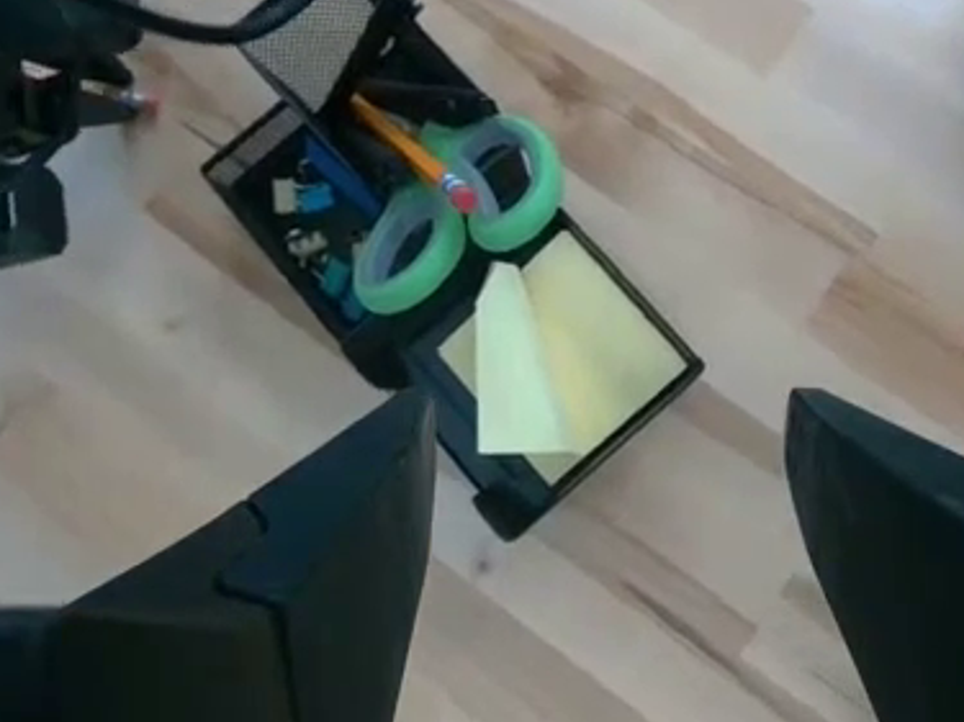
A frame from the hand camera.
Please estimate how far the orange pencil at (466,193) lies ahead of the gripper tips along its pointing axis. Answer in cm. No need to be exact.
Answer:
13 cm from the fingertips.
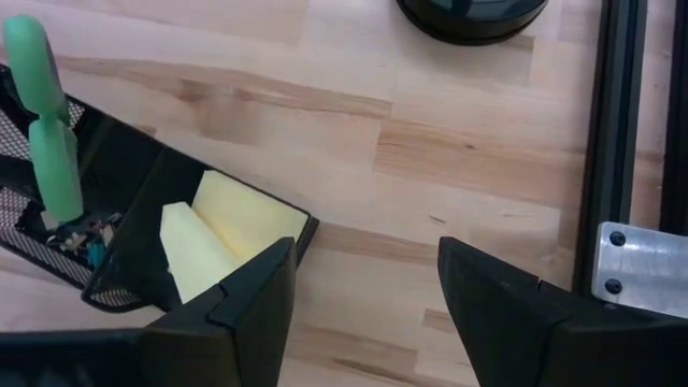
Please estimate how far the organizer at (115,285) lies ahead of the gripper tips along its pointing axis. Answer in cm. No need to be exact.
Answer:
9 cm from the fingertips.
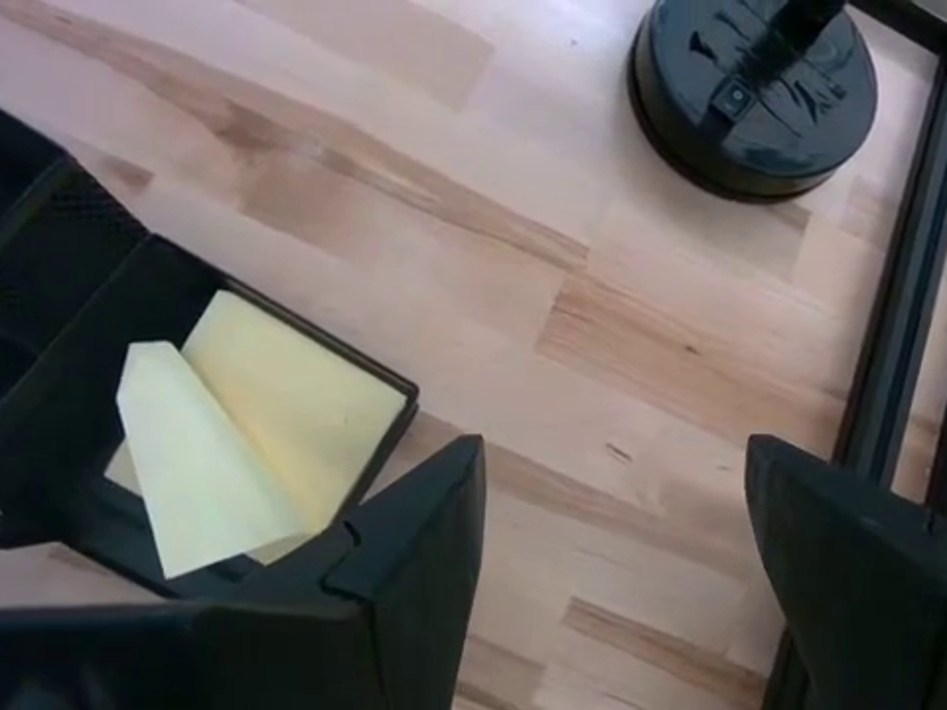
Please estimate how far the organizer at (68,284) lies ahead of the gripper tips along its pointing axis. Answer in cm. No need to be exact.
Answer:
9 cm from the fingertips.
